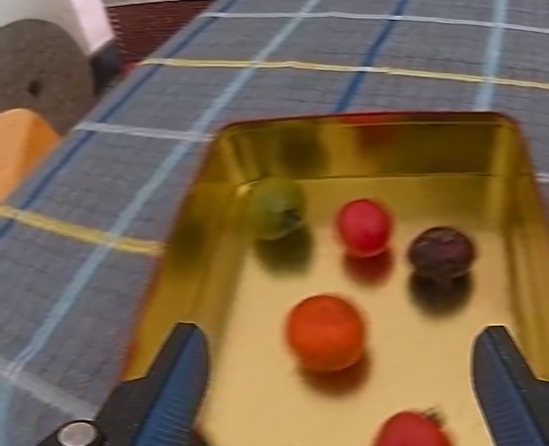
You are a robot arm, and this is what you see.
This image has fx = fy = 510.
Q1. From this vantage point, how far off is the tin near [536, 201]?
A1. It's 22.1 cm away.

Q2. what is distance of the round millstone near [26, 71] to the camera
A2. Roughly 141.3 cm.

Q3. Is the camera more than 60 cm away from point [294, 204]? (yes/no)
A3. No

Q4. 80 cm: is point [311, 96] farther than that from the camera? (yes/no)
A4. No

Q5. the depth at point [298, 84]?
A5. It's 41.1 cm away.

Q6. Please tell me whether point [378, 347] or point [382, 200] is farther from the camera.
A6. Probably point [382, 200].

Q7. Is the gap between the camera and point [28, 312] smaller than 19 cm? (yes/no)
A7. No

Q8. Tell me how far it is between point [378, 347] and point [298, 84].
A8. Best guess: 24.8 cm.

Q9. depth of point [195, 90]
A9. Roughly 43.6 cm from the viewpoint.

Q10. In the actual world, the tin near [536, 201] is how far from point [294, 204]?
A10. Approximately 12.6 cm.

